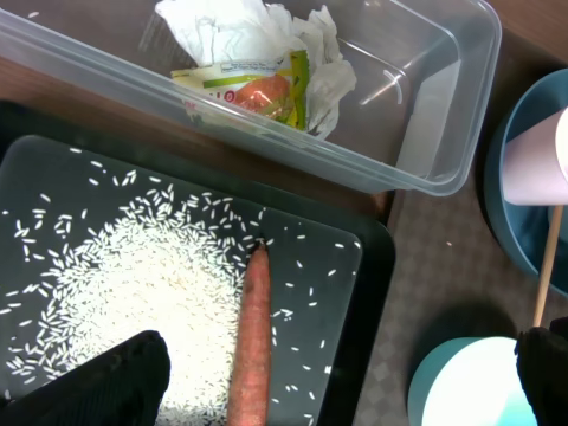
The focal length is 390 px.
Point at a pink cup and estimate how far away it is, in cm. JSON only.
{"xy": [543, 181], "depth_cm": 28.3}
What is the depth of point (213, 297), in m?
0.269
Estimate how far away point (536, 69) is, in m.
0.379
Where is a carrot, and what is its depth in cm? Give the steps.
Position in the image: (249, 388)
Endpoints: (238, 334), (270, 338)
Span in the image = √((270 − 238)² + (338 − 334)²) = 32 px
True span ≈ 2.1 cm
Depth = focal length × true span ÷ span in the image = 390 × 2.1 ÷ 32 = 25.6 cm
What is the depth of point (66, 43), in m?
0.172
